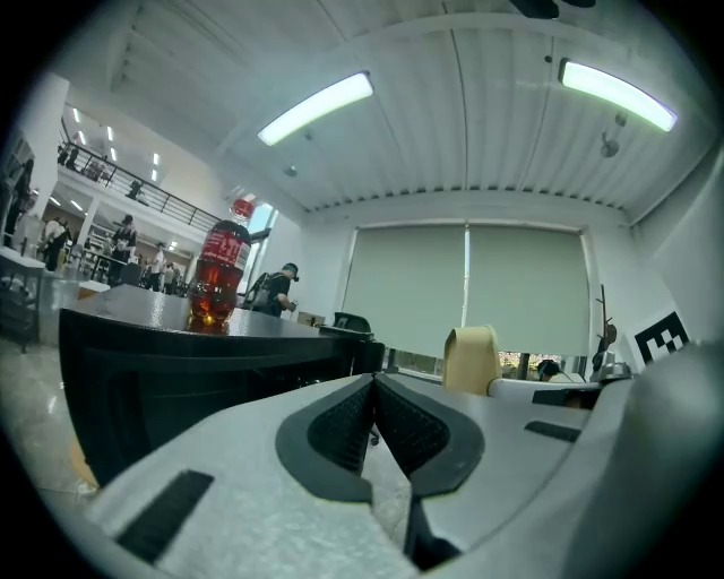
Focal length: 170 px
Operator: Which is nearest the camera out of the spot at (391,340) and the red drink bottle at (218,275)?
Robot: red drink bottle at (218,275)
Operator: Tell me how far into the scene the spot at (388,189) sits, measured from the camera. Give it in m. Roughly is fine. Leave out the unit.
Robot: 2.23
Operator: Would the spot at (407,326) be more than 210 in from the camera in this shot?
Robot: No.
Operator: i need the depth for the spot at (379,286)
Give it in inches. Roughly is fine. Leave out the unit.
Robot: 94
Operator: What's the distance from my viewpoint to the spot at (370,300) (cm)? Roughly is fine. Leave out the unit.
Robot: 241
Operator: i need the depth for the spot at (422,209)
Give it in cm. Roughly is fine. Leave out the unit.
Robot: 216
